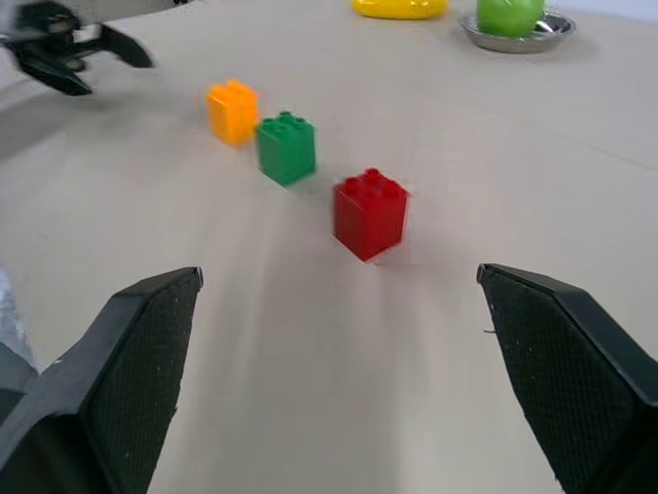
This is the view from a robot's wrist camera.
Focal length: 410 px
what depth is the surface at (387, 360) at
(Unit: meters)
I'd say 0.194 m.
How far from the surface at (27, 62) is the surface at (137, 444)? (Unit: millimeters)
409 mm or so.
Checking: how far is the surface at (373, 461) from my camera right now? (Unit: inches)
The depth is 6.3 in.
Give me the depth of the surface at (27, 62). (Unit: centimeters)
I'd say 34.9 cm.
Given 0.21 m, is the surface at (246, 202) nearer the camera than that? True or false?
false
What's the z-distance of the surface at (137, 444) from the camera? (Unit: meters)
It's 0.065 m away.
